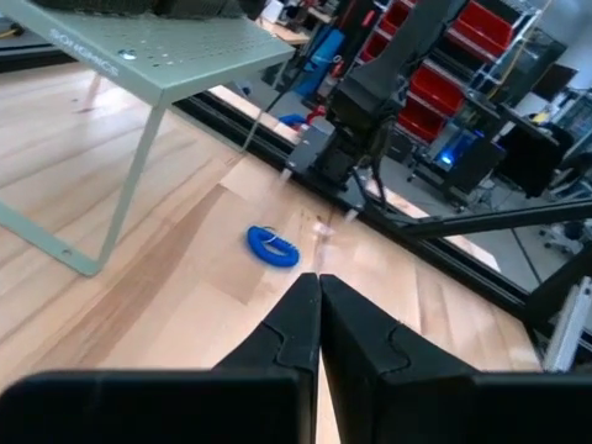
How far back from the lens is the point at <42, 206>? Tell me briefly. Estimated at 30.2 centimetres.
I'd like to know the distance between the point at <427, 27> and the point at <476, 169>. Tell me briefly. Somewhere around 328.0 centimetres.
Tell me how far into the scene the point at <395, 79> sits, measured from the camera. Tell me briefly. About 49.0 centimetres from the camera.
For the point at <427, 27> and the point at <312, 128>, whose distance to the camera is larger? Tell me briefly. I think the point at <312, 128>.
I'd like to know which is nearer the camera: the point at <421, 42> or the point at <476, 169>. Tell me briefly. The point at <421, 42>, by the look of it.
